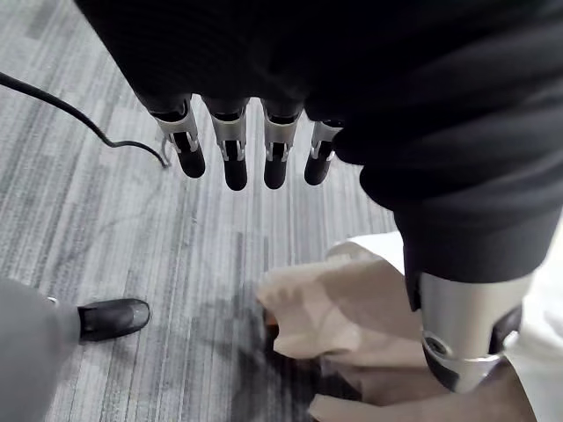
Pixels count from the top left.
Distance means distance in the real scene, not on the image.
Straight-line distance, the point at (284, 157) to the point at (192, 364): 21 inches.
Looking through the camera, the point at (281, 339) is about 19 inches away.
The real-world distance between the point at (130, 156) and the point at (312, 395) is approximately 27 inches.
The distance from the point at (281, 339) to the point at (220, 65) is 19 inches.
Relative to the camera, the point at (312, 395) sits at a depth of 24 inches.
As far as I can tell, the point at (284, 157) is 7 inches from the camera.
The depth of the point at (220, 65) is 3 inches.
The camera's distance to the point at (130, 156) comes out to 25 inches.
